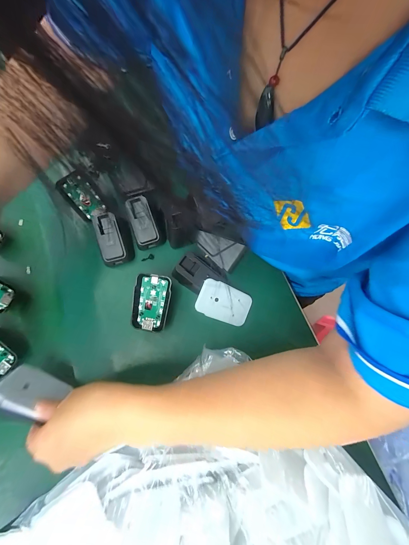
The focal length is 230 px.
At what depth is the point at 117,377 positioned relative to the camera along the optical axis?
0.294 meters

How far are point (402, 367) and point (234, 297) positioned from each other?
17.7 cm

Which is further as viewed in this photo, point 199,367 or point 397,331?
point 199,367

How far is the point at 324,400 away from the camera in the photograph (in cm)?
16.3

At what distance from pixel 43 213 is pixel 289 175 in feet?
1.170

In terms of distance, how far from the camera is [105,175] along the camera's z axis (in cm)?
36.0

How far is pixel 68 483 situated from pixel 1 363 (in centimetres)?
16.0

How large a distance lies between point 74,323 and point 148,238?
0.509ft

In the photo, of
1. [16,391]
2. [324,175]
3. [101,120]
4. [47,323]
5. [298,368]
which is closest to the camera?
[324,175]

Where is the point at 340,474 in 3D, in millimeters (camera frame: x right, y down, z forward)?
(121, 179, 202)

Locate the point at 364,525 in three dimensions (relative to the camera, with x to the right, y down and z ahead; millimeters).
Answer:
(129, 205, 185)

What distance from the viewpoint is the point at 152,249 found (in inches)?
12.90

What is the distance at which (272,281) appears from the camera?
31.5 centimetres

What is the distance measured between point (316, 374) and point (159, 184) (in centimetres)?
29.4

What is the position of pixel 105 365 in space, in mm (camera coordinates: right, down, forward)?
(-130, 123, 300)

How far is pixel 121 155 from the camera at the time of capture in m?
0.360

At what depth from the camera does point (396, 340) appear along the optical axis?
0.132m

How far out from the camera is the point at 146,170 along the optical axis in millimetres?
319

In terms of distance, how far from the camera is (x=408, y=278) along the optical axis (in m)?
0.130

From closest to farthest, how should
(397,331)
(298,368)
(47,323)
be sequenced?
1. (397,331)
2. (298,368)
3. (47,323)

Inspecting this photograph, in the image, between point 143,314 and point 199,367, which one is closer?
point 199,367

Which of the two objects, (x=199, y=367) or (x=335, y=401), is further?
(x=199, y=367)

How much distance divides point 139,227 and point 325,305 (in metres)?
0.405
